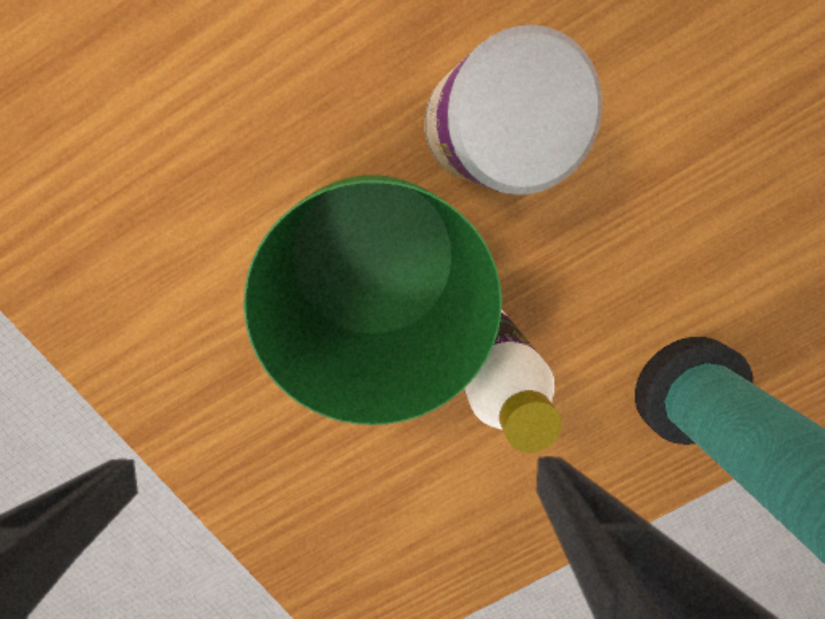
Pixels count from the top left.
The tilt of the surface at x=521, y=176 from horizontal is 0°.
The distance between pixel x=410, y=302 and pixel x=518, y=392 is 12.7 cm.
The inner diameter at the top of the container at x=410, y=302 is 12.3 cm.
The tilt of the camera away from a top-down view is 19°.
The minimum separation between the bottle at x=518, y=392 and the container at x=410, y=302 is 1.3 cm.
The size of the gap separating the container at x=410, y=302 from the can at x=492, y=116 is 1.7 cm.
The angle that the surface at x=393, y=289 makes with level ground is 0°.
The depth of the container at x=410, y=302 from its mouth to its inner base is 11.8 cm.
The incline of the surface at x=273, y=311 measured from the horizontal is 88°.
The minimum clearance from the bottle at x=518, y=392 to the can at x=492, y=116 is 9.0 cm.
